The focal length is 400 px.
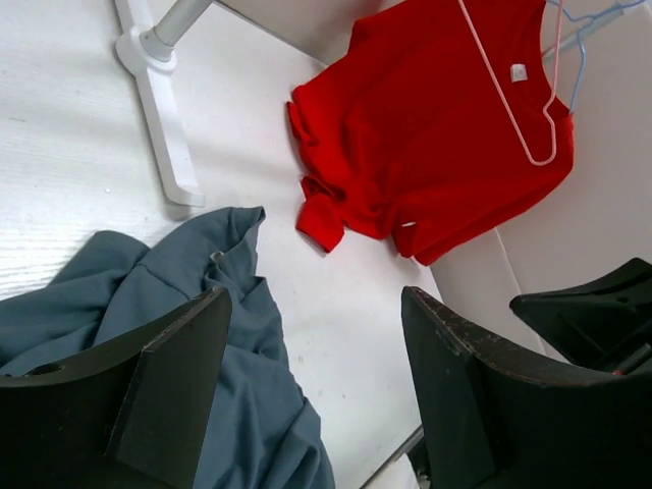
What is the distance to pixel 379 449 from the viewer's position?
19.95 inches

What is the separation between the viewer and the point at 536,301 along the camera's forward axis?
0.319 metres

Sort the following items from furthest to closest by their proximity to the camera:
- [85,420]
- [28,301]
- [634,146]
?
1. [634,146]
2. [28,301]
3. [85,420]

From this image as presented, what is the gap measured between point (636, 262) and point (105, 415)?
40.4 cm

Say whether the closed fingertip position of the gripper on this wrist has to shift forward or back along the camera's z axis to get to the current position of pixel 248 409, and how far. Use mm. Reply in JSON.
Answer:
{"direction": "forward", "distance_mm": 178}

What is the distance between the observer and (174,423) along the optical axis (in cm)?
9.6

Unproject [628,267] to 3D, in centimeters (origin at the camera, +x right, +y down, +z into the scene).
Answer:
(25.6, 1.5, 33.7)

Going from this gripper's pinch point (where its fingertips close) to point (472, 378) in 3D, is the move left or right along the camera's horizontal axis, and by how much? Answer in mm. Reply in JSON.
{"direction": "right", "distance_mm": 33}

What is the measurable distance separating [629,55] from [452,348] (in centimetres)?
84.7

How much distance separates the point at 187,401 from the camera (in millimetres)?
104

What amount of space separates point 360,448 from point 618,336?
30.7 centimetres

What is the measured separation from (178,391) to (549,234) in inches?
32.53

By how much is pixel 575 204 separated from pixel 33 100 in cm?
82.6

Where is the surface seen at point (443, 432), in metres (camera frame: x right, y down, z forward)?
(0.027, 0.043, 0.094)

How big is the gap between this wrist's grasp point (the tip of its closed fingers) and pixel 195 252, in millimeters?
246

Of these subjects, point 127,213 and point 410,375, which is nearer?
point 127,213

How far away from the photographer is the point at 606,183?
28.08 inches

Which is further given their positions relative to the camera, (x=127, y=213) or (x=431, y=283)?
(x=431, y=283)

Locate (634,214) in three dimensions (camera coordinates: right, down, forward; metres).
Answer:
(0.536, -0.063, 0.692)

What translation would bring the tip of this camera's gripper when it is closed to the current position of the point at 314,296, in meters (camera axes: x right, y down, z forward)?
(-0.013, 0.045, 0.372)

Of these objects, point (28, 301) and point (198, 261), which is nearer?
point (28, 301)

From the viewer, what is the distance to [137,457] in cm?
7.8

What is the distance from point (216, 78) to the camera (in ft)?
1.751

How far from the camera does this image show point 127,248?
33.1 centimetres

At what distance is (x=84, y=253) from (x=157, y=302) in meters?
0.070

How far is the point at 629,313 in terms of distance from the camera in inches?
12.16

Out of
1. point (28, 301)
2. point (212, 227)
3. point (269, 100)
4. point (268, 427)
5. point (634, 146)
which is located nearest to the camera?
point (28, 301)
